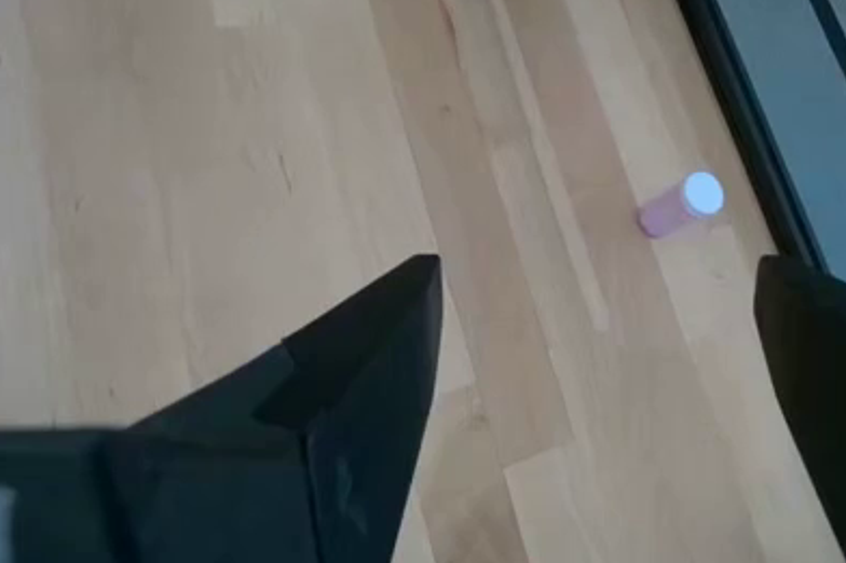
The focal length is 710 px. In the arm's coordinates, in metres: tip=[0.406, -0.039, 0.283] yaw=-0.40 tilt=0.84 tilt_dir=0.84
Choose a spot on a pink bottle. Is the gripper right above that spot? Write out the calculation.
Pink bottle: pixel (693, 199)
Where the gripper would land: (354, 436)
Error right in the image ≈ 0.178 m
Error up in the image ≈ 0.133 m
Image right, in the arm's axes = (cos(yaw), sin(yaw)) = (cos(-0.40), sin(-0.40)) = (0.921, -0.389)
Image up, in the arm's axes = (-sin(yaw), cos(yaw)) = (0.389, 0.921)
Move = error right × image right + error up × image up = 0.178 × (0.921, -0.389) + 0.133 × (0.389, 0.921) = (0.216, 0.053) m
Goal = tip + move = (0.406, -0.039) + (0.216, 0.053) = (0.622, 0.014) m
Length of the move = √(0.216² + 0.053²) = 0.222 m
Lined up (within 0.02 m)? 0.222 ≥ 0.02, so no
